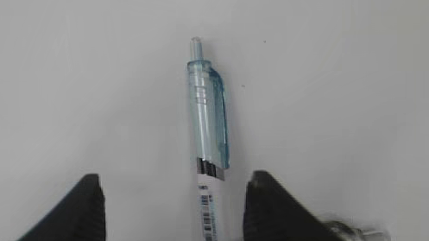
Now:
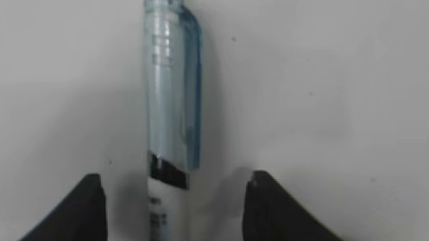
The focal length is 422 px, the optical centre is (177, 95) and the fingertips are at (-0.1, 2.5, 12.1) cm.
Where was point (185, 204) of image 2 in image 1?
[223, 189]
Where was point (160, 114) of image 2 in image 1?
[202, 133]
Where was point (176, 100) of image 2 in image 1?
[211, 124]
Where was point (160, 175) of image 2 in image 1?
[205, 171]
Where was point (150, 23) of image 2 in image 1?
[192, 79]
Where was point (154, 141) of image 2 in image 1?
[199, 150]
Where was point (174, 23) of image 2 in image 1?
[207, 78]
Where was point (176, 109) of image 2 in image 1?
[212, 129]
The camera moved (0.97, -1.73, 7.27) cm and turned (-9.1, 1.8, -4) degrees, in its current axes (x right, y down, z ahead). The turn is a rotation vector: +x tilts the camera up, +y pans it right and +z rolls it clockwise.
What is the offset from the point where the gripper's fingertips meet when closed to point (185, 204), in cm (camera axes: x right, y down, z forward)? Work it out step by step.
Match in image 1: (223, 189)
Lens distortion: small
Without the rotation = (223, 189) rotated by (9.1, -1.8, 4) degrees = (205, 123)
Parallax in y = 123 - 204 = -81 px
Pixels from centre = 123 - 95 = 28 px
Depth = (focal length * move down - pixels from centre * move ahead) / parallax = (422 * (-1.73) - 28 * 7.27) / (-81) = (-730.06 - 203.56) / (-81) = -933.62 / (-81) = 11.5 cm
Right of the camera = (x - centre x) * depth / focal length = (185 - 177) * 11.5 / 422 = 0.2 cm
Down from the camera = (y - centre y) * depth / focal length = (204 - 95) * 11.5 / 422 = 3.0 cm
Offset = (right, down, depth) - fingertips = (0.2, 3.0, 11.5) - (-0.1, 2.5, 12.1) = (0.3, 0.5, -0.6) cm
If I closed now, would that point be between the fingertips? yes
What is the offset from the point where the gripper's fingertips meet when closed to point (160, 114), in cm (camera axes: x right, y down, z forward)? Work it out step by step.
Match in image 1: (202, 133)
Lens distortion: small
Without the rotation = (202, 133) rotated by (9.1, -1.8, 4) degrees = (188, 67)
Parallax in y = 67 - 114 = -47 px
Pixels from centre = 67 - 95 = -28 px
Depth = (focal length * move down - pixels from centre * move ahead) / parallax = (422 * (-1.73) - (-28) * 7.27) / (-47) = (-730.06 - (-203.56)) / (-47) = -526.5 / (-47) = 11.2 cm
Right of the camera = (x - centre x) * depth / focal length = (160 - 177) * 11.2 / 422 = -0.5 cm
Down from the camera = (y - centre y) * depth / focal length = (114 - 95) * 11.2 / 422 = 0.5 cm
Offset = (right, down, depth) - fingertips = (-0.5, 0.5, 11.2) - (-0.1, 2.5, 12.1) = (-0.4, -2.0, -0.9) cm
If I closed now, would that point be between the fingertips? no
